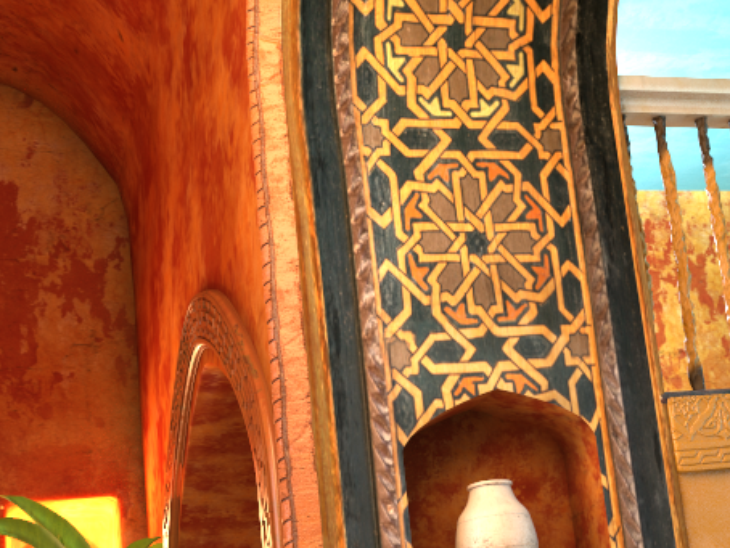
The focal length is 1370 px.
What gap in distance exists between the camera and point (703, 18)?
717cm

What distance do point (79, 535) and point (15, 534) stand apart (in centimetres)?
45

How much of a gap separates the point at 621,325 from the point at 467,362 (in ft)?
1.78

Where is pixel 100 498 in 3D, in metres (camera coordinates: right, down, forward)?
(-1.49, 1.32, 8.17)

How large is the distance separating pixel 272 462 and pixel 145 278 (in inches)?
145

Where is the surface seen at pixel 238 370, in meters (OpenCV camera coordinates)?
(-0.42, 0.34, 4.84)

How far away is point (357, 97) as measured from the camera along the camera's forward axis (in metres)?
4.34

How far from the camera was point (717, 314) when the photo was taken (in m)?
9.49

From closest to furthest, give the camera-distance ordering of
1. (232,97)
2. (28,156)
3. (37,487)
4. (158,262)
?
(232,97) < (158,262) < (37,487) < (28,156)

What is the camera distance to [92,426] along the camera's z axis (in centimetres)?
822

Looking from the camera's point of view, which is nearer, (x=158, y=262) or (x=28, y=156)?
(x=158, y=262)

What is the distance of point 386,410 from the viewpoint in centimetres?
402

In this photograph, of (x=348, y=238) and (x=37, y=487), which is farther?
(x=37, y=487)

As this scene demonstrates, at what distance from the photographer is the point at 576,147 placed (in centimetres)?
448

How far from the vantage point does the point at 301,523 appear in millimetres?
3870

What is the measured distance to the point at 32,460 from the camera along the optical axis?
318 inches

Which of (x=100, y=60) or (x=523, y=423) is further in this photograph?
(x=100, y=60)

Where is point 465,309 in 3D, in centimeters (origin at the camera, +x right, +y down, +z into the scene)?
(32, 11, 419)

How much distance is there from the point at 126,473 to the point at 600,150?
4529mm

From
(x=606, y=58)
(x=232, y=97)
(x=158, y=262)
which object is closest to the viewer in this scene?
(x=606, y=58)

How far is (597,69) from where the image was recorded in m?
4.58

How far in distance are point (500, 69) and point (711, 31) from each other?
3.24 metres

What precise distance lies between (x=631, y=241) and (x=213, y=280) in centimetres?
189
